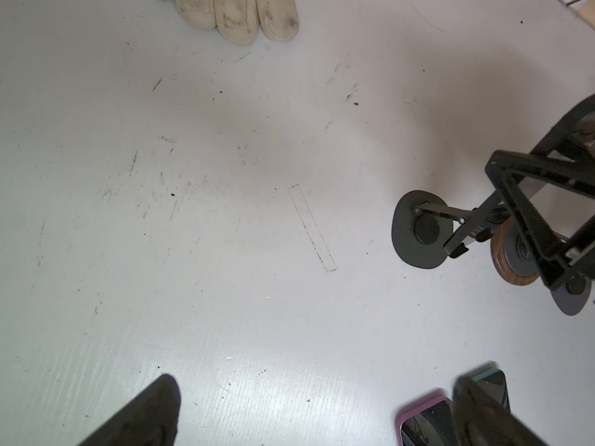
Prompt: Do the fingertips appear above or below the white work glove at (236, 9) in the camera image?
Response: below

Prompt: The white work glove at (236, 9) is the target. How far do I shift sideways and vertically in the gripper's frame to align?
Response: 7.0 cm to the left, 14.4 cm up

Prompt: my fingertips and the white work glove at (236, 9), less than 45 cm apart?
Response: yes

